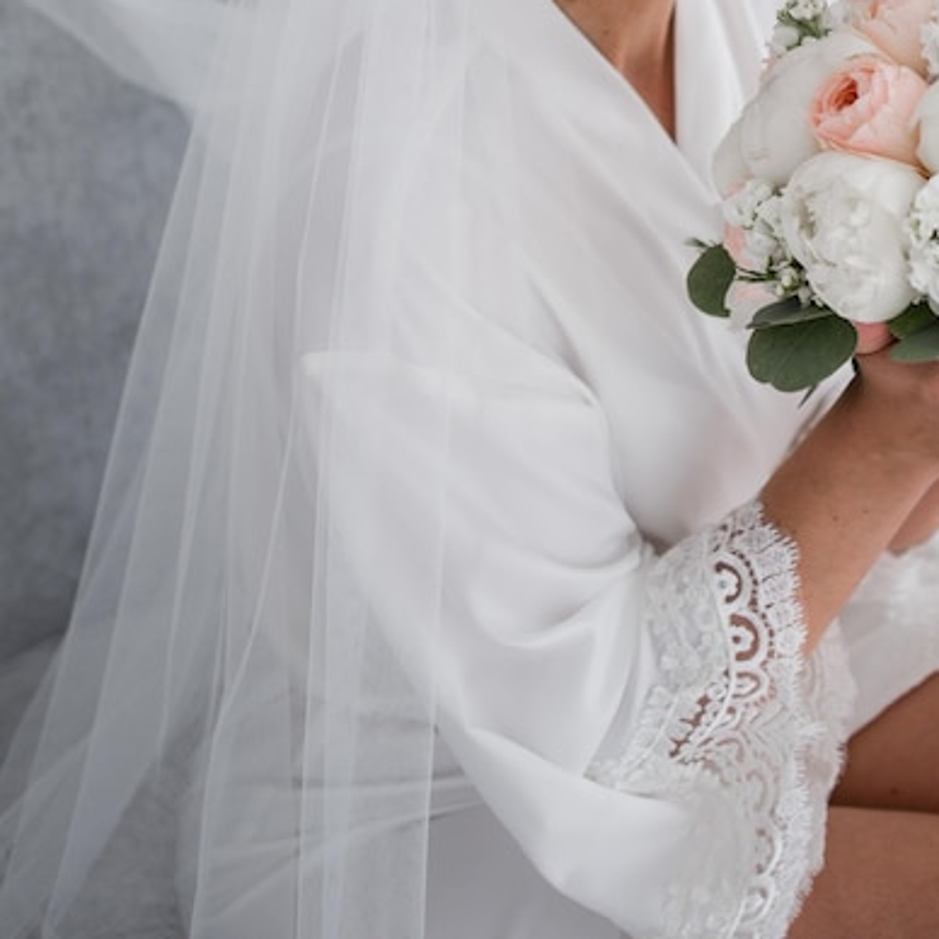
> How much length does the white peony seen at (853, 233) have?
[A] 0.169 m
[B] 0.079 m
B
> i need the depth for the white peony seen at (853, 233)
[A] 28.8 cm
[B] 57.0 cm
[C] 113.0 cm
C
